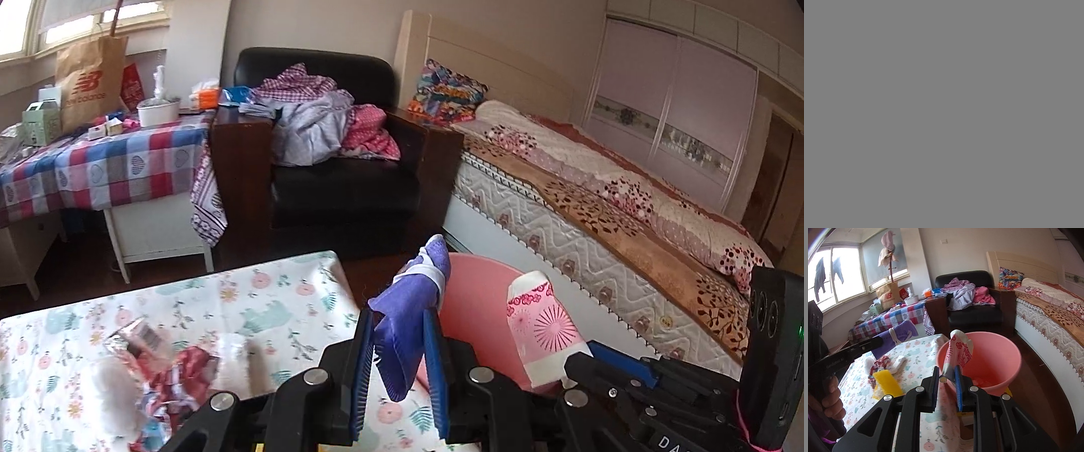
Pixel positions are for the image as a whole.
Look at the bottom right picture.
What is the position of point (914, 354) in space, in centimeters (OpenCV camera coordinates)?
(-11.8, 4.8, 37.9)

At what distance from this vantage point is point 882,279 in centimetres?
146.3

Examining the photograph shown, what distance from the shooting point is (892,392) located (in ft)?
0.687

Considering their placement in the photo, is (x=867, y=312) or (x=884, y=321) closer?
(x=884, y=321)

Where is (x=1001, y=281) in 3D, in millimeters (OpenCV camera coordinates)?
(769, -845, 1177)

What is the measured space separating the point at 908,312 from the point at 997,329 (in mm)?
945

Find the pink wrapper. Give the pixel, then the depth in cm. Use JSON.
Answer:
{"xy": [959, 353], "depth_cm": 14.5}

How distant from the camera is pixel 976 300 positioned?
3.474 feet

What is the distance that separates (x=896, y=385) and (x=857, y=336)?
146.1 cm

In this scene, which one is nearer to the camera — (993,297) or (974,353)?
(974,353)

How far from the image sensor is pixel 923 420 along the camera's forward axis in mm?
171

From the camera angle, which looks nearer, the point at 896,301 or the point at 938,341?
the point at 938,341

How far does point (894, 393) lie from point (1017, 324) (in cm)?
121.6

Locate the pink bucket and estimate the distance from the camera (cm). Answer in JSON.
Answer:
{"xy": [994, 359], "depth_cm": 33.7}

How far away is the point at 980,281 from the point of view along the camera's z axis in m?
1.238

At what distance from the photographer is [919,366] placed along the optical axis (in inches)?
12.64

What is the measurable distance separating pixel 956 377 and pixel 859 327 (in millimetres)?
1544

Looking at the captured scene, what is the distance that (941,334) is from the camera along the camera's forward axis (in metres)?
0.435

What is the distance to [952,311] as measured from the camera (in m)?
1.034
